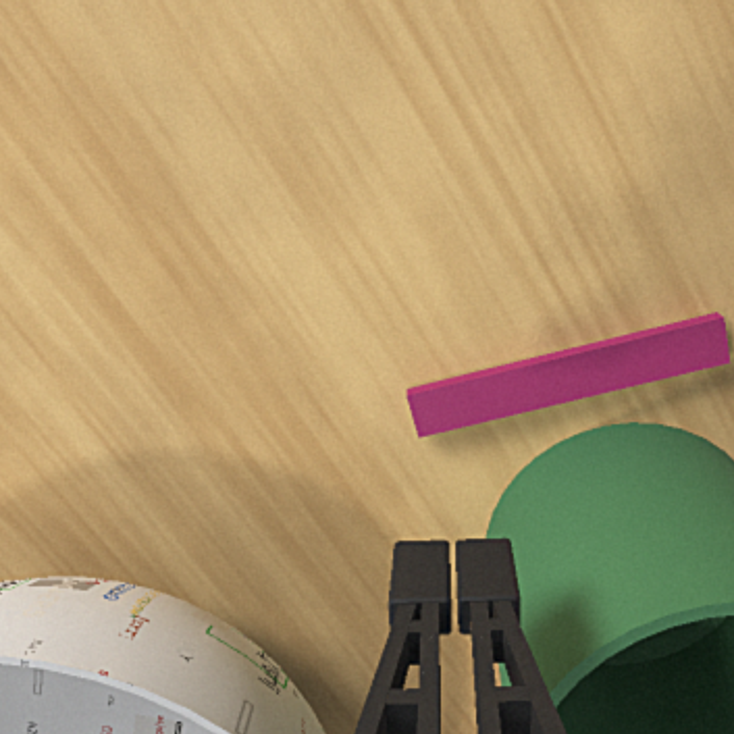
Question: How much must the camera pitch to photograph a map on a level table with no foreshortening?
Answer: 20 deg.

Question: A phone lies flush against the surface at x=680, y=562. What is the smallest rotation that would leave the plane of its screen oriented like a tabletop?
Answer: 90 deg.

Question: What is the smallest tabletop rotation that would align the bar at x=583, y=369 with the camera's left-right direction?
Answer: 16 deg.

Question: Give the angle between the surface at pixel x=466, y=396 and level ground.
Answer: 0 deg.

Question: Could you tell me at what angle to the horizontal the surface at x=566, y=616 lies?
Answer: 90 deg.

